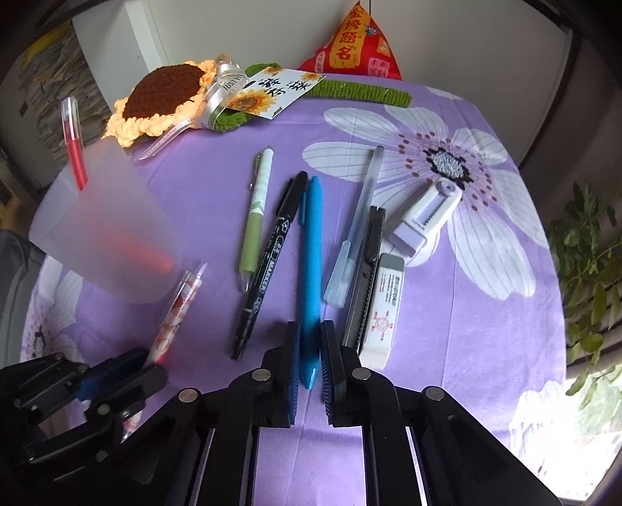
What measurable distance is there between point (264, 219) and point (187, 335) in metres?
0.095

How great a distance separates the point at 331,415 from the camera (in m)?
0.072

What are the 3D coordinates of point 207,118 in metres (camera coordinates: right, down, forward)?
(-0.103, -0.150, 0.195)

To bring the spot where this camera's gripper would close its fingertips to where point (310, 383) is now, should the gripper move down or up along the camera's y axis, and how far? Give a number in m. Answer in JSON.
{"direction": "down", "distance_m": 0.024}

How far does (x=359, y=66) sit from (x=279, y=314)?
0.412 meters

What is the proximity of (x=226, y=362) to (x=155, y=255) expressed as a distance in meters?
0.078

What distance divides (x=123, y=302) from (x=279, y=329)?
0.127 m

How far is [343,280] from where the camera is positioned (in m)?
0.141

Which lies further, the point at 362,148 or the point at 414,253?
the point at 362,148

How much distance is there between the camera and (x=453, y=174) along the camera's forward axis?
0.589 feet

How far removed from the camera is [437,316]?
12.7cm

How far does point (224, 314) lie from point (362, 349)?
0.270 feet

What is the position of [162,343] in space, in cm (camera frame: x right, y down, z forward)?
(-9.1, 4.8, 12.3)

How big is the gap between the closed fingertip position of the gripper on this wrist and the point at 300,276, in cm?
3.5

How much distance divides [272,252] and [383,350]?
0.086m

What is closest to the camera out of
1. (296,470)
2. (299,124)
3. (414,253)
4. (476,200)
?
(296,470)

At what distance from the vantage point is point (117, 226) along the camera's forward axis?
0.091 metres

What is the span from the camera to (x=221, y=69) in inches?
7.08

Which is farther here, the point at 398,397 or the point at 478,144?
the point at 478,144

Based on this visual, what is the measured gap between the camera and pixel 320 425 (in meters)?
0.106

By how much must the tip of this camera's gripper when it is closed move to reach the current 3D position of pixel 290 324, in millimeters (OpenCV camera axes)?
(-11, -7, -11)

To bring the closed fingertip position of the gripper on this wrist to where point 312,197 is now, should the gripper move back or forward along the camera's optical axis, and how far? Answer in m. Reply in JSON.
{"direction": "forward", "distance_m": 0.035}

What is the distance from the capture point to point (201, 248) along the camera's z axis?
0.521 feet

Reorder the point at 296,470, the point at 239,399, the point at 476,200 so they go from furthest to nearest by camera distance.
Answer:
1. the point at 476,200
2. the point at 296,470
3. the point at 239,399

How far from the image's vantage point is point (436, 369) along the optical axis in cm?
11.3

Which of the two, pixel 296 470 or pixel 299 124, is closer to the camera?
pixel 296 470

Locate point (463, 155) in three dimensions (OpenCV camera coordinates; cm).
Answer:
(16.0, -11.5, 19.0)
